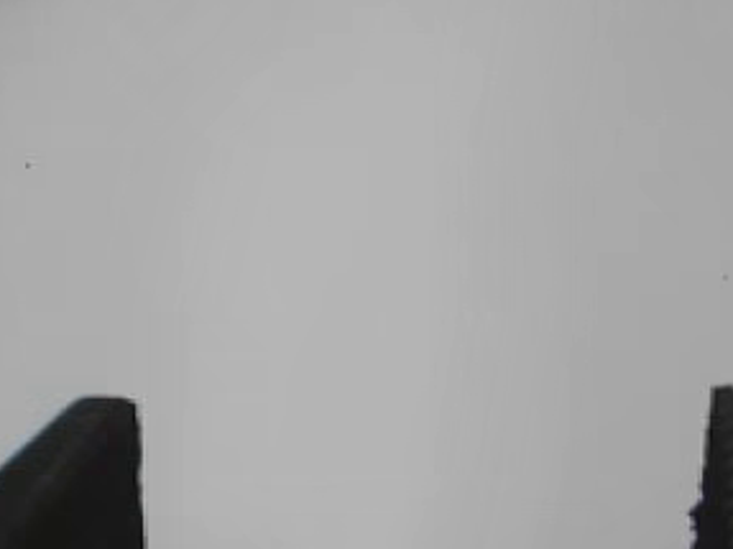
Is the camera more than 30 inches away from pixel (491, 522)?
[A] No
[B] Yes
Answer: A
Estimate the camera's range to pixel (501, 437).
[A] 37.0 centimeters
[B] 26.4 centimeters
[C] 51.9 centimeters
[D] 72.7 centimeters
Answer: A
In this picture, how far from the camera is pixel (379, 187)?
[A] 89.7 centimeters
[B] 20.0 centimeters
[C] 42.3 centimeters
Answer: C
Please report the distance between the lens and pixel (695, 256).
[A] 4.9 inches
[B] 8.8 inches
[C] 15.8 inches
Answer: C
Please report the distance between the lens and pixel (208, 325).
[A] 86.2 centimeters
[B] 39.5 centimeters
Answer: B
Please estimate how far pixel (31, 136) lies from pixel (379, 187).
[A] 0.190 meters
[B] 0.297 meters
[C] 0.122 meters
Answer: C
